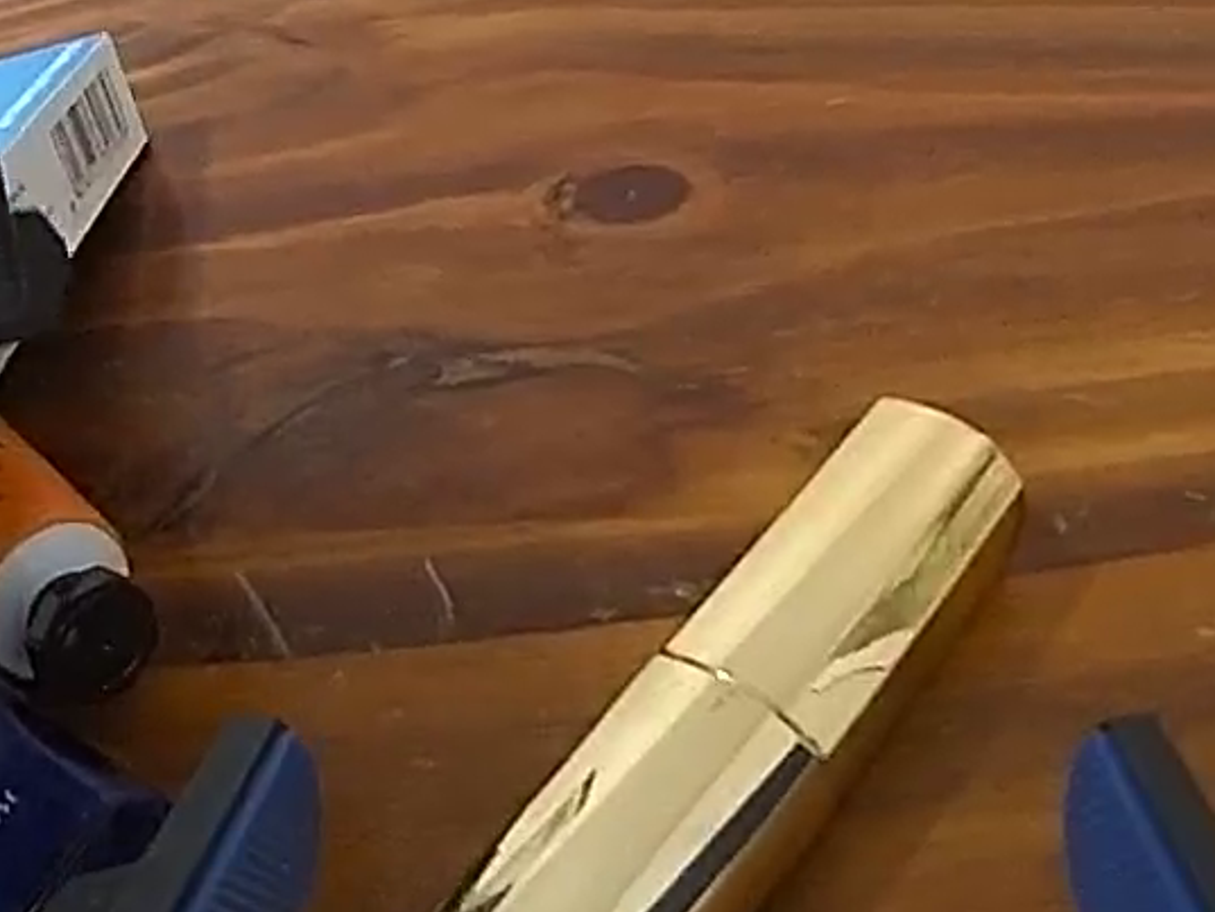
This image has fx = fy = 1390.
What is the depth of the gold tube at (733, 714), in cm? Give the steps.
True span ≈ 2.4 cm
Edges: (660, 655), (837, 800)
Apparent span = √((837 − 660)² + (800 − 655)²) = 229 px
Distance from the camera = focal length × true span ÷ apparent span = 1390 × 2.4 ÷ 229 = 14.6 cm
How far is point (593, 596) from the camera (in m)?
0.172
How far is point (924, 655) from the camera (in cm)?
14.9
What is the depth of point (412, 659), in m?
0.168
